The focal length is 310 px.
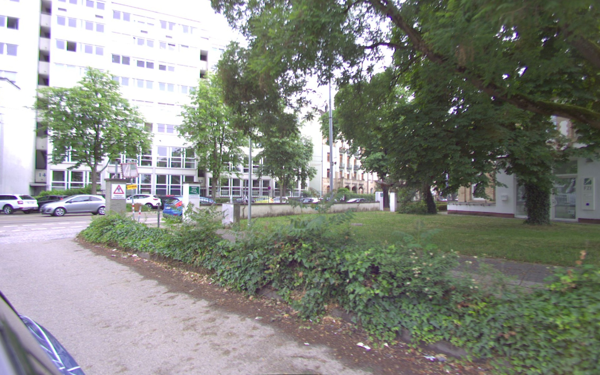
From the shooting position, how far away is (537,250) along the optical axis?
6507 millimetres

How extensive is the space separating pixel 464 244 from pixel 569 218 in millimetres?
14187

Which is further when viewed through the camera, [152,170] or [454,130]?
[152,170]

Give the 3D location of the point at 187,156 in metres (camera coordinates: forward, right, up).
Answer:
(47.74, -16.44, 4.44)

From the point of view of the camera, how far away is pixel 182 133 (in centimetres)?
3965

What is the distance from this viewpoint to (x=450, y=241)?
8003 millimetres

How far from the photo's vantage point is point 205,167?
135 ft

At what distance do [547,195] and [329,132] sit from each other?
13.1 meters

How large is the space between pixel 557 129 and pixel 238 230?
1172 centimetres

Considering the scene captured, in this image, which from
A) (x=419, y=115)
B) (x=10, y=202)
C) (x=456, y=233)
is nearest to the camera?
(x=456, y=233)

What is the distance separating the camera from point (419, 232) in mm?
9598

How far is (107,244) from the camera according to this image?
810cm

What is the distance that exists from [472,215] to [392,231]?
40.6 ft

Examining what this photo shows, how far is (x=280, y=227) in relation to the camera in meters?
11.5

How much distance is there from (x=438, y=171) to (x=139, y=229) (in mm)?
9526

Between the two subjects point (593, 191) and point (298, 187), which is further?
point (298, 187)

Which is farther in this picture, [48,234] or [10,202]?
[10,202]

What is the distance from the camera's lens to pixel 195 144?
1562 inches

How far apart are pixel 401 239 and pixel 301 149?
55.0ft

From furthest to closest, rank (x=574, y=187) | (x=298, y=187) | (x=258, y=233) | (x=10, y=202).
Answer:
(x=298, y=187)
(x=10, y=202)
(x=574, y=187)
(x=258, y=233)

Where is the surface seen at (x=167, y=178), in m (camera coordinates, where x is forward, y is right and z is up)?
(42.54, -17.37, 1.05)

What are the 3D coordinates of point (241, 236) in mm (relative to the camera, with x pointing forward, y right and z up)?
(9822, -1692, -1523)

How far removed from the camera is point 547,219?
42.0ft
